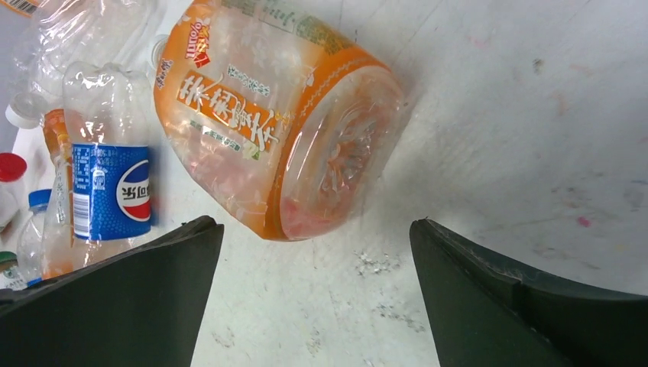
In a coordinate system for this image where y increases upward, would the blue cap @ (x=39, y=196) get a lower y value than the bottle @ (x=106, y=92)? yes
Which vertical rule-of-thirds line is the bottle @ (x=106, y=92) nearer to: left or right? left
